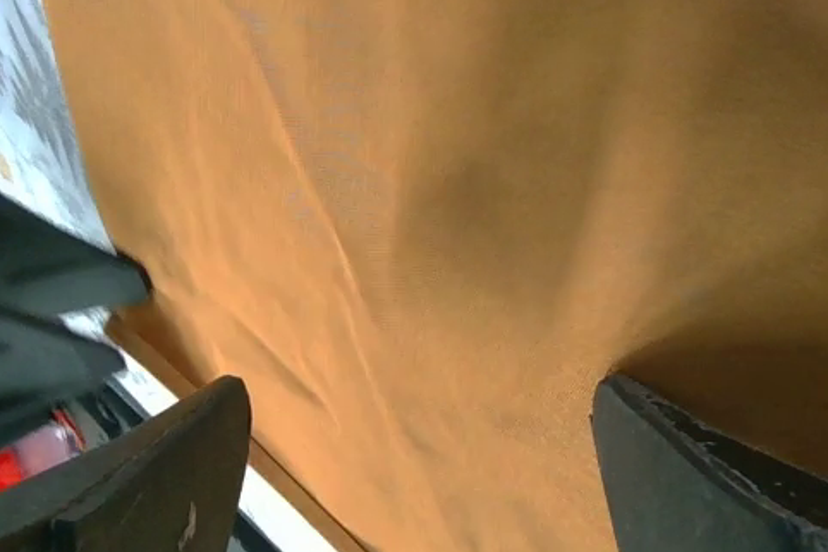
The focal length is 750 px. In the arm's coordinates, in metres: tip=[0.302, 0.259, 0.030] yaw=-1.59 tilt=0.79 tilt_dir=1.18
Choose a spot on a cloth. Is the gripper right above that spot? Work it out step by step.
Cloth: pixel (584, 203)
Spot straight below the gripper: (503, 330)
Error right in the image ≈ 0.016 m
Error up in the image ≈ 0.037 m
Image right, in the arm's axes = (cos(yaw), sin(yaw)) = (cos(-1.59), sin(-1.59)) = (-0.019, -1.000)
Image up, in the arm's axes = (-sin(yaw), cos(yaw)) = (1.000, -0.019)
Move = error right · image right + error up · image up = 0.016 · (-0.019, -1.000) + 0.037 · (1.000, -0.019) = (0.037, -0.017) m
Target = tip + move = (0.302, 0.259) + (0.037, -0.017) = (0.339, 0.242) m
Length of the move = √(0.037² + (-0.017)²) = 0.041 m
Lined up (within 0.02 m)? 0.041 ≥ 0.02, so no
